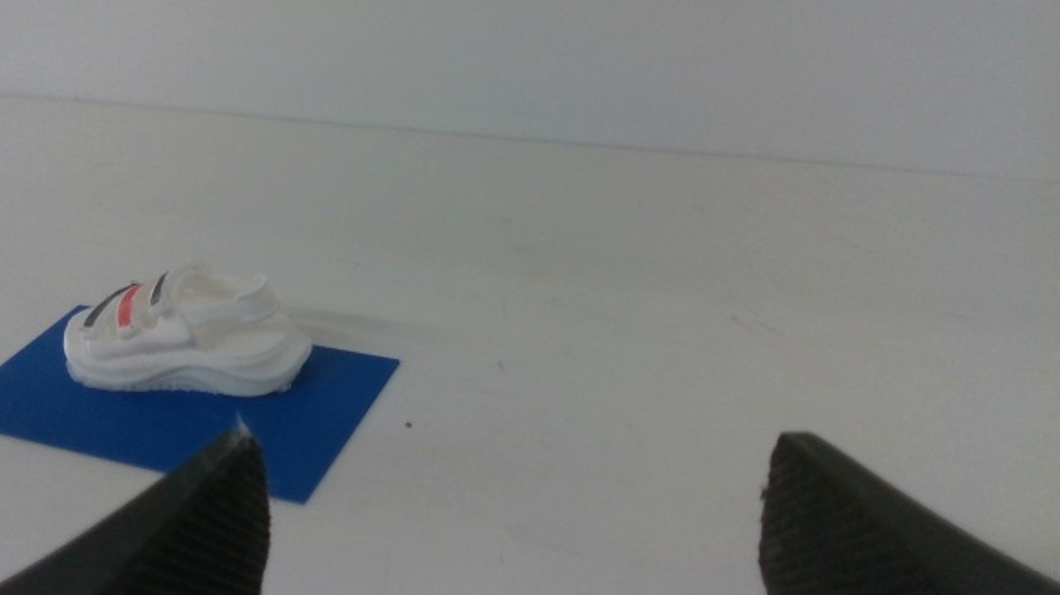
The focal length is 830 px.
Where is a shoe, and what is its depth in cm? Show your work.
Position in the image: (182, 332)
Edges: (69, 323), (305, 334)
Size in the image = √((305 - 69)² + (334 - 323)²) = 236 px
True size ≈ 11.1 cm
Depth = focal length · true size / size in the image = 830 · 11.1 / 236 = 39.0 cm
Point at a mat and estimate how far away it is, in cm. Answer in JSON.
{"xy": [163, 414], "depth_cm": 38.4}
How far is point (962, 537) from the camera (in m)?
0.09
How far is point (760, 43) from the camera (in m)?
0.57
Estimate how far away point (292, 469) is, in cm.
35.7
